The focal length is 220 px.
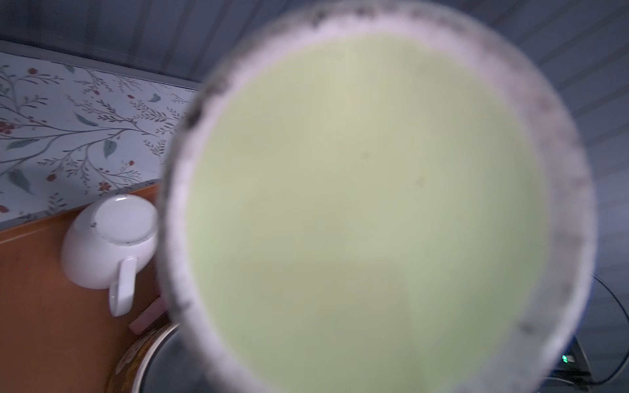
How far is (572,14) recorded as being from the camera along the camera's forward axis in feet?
1.309

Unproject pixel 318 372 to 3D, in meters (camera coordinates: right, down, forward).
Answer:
(0.001, 0.054, 0.073)

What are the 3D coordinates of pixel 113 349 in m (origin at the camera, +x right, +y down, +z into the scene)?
(-0.225, 0.159, 0.245)

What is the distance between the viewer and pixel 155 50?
16.45 inches

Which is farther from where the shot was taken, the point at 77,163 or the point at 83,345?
the point at 77,163

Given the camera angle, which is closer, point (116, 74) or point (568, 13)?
point (116, 74)

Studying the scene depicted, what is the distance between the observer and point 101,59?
1.265 ft

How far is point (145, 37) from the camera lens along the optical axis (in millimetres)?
390

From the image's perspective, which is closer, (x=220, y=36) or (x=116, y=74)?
(x=116, y=74)

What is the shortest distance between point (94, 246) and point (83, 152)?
7.15 inches

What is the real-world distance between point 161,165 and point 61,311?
0.213m

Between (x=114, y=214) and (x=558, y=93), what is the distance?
0.727 m

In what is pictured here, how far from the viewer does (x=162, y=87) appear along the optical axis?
0.433 meters

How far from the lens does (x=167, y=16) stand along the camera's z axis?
1.244 feet

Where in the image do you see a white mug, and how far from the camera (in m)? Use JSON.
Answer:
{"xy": [109, 238], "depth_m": 0.203}

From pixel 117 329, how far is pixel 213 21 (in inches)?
19.29

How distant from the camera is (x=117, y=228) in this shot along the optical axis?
0.692 feet

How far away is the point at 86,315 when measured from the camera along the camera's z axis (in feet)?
0.793
